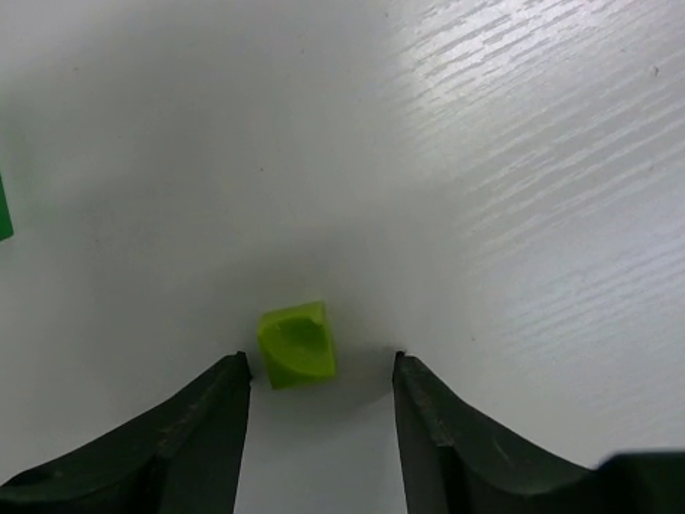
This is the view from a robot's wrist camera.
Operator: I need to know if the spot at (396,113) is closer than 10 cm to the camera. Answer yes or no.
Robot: no
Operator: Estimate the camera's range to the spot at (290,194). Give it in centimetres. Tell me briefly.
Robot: The depth of the spot at (290,194) is 13.6 cm.
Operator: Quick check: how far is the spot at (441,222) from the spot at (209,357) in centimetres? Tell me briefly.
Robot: Taking depth into account, the spot at (441,222) and the spot at (209,357) are 6.8 cm apart.
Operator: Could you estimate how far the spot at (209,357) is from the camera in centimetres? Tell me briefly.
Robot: Measured from the camera, the spot at (209,357) is 14.9 cm away.
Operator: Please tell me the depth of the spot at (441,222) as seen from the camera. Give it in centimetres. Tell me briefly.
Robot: The camera is separated from the spot at (441,222) by 13.8 cm.
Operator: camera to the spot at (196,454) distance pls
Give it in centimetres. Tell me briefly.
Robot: The estimated depth of the spot at (196,454) from the camera is 9.6 cm.
